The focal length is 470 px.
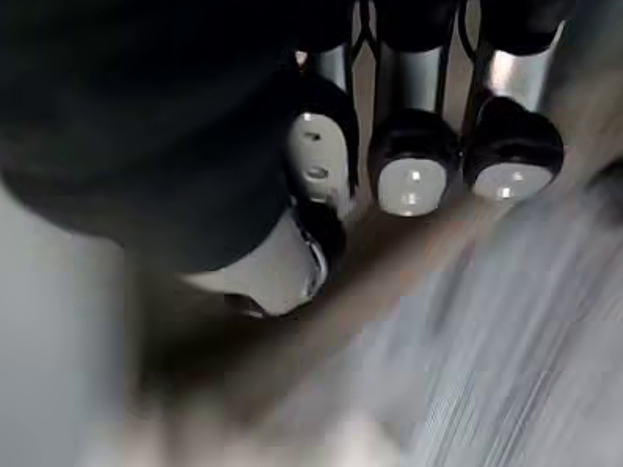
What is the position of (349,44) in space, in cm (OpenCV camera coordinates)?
(0.8, -3.8, 9.8)

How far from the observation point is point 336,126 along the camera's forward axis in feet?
0.296

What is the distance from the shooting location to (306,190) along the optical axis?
98 millimetres

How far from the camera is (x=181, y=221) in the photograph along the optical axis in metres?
0.080

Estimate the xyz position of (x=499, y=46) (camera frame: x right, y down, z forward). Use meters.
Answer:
(0.037, -0.037, 0.092)

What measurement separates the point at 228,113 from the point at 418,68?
1.96 inches

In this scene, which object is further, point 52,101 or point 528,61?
point 528,61

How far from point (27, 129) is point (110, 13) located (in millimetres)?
20

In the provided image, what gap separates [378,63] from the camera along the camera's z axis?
0.348 feet

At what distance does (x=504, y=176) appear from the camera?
97 mm

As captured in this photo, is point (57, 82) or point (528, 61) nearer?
point (57, 82)

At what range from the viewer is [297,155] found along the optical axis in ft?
0.302

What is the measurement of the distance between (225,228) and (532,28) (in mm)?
67

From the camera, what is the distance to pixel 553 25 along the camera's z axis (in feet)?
0.287

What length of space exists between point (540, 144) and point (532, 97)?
0.012m

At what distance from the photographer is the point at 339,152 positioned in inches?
3.68

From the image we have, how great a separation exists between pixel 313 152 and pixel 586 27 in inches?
16.75

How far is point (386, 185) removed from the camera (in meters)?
0.105

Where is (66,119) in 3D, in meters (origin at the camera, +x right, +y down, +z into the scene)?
(-0.031, -0.014, 0.065)

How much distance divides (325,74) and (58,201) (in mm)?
53
